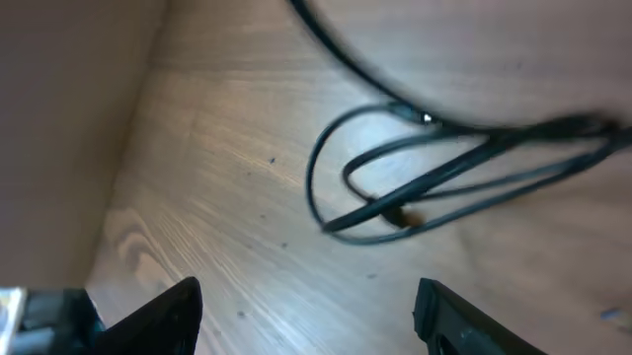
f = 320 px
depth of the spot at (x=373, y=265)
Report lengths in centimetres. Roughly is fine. 29 centimetres
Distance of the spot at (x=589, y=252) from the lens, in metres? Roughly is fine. 0.20 metres
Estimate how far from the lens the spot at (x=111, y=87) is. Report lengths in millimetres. 641 millimetres
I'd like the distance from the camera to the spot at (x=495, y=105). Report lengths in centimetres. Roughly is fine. 24 centimetres
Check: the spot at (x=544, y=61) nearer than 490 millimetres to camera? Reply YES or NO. YES
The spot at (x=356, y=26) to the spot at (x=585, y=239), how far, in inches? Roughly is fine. 11 inches
